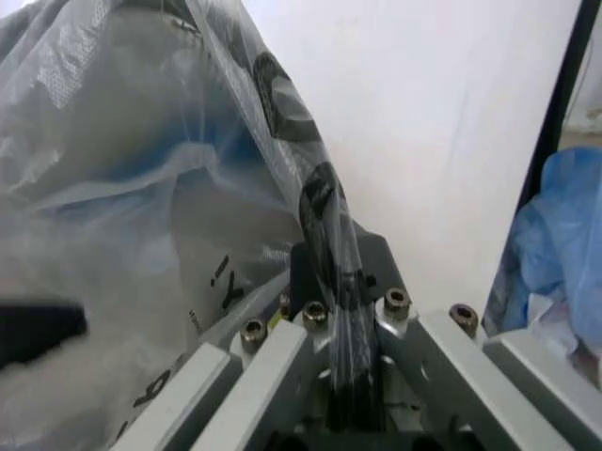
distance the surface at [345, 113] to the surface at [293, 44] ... 8.6 cm
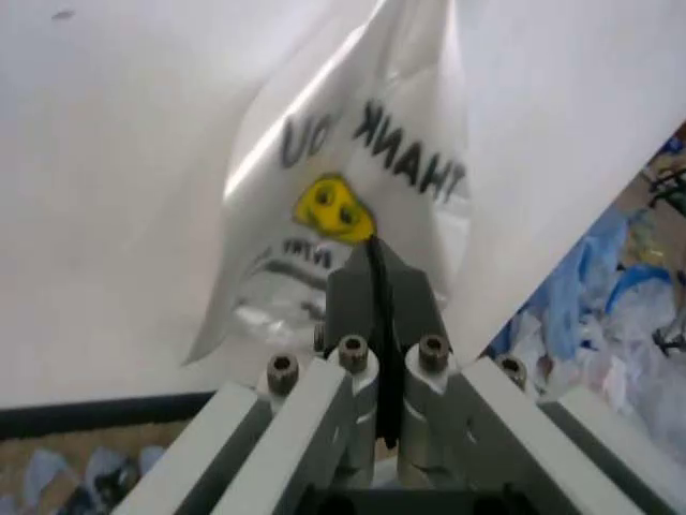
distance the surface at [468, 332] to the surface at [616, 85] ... 39.0 cm
